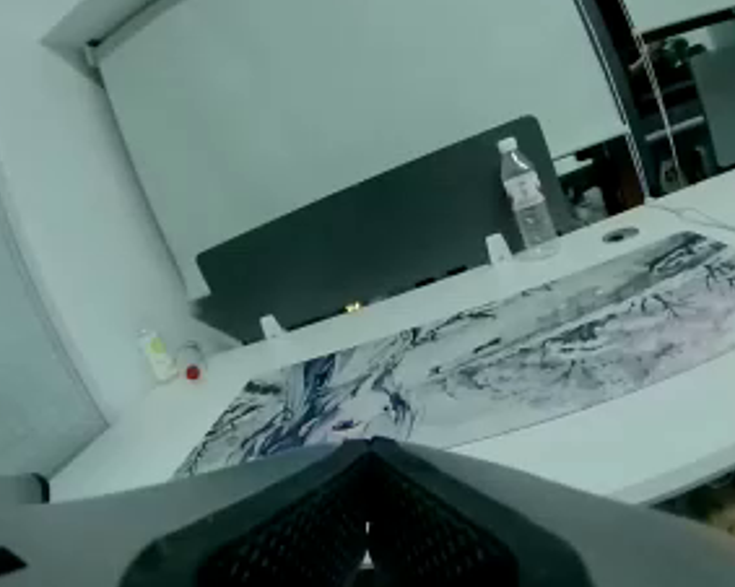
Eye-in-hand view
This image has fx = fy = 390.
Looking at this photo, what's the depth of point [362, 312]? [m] It's about 0.835 m away.
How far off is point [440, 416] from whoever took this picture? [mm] Around 409 mm.
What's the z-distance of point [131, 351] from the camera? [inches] Around 35.9 in.
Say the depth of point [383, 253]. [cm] Roughly 80.6 cm from the viewpoint.
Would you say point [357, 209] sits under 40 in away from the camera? Yes.
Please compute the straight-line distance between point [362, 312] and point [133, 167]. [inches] It comes to 33.5 in.
